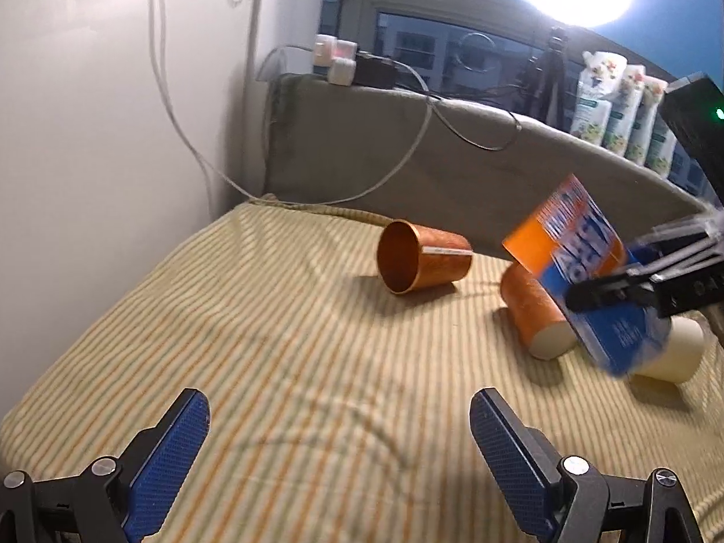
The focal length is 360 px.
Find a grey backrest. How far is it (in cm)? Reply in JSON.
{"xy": [463, 158], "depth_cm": 45.1}
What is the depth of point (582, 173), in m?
0.414
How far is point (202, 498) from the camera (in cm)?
15.6
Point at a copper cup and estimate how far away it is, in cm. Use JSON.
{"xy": [420, 262], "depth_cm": 30.7}
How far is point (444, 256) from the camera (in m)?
0.321
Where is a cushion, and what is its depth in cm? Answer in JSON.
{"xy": [289, 401], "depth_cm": 22.2}
